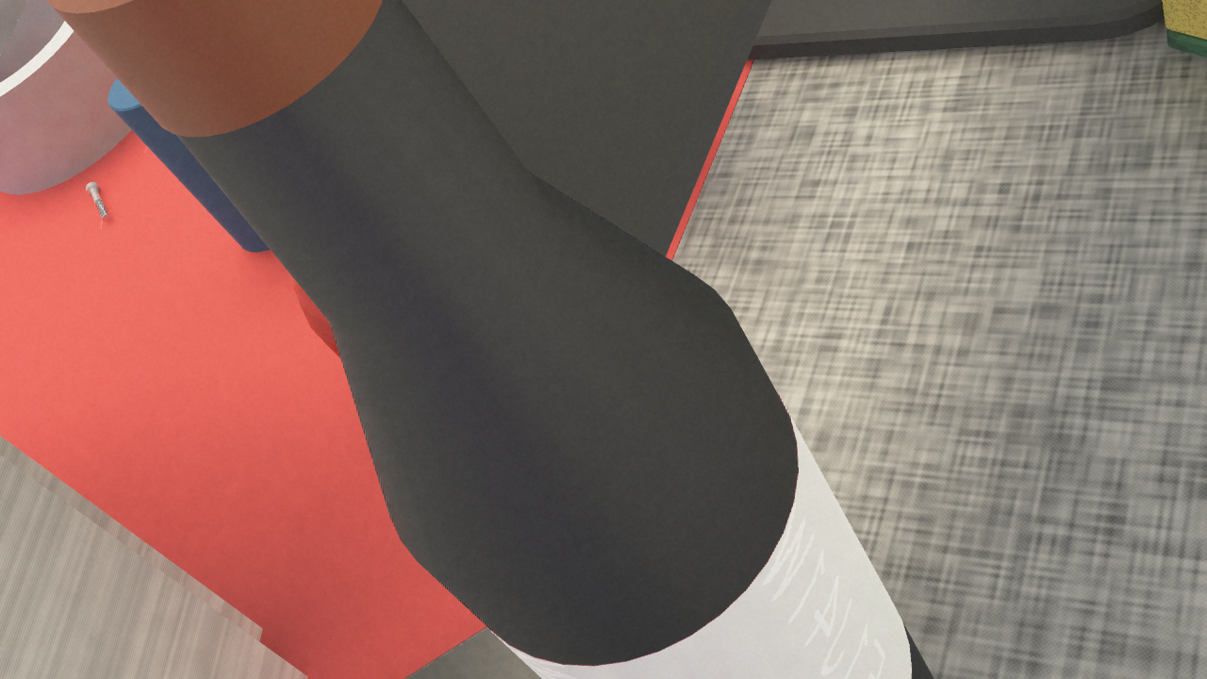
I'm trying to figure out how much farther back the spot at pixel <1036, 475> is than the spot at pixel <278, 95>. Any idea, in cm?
The spot at pixel <1036, 475> is farther by 18.1 centimeters.

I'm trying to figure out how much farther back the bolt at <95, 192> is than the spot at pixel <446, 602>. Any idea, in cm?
The bolt at <95, 192> is farther by 20.0 centimeters.

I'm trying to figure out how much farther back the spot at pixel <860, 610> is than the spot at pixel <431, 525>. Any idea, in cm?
The spot at pixel <860, 610> is farther by 4.7 centimeters.

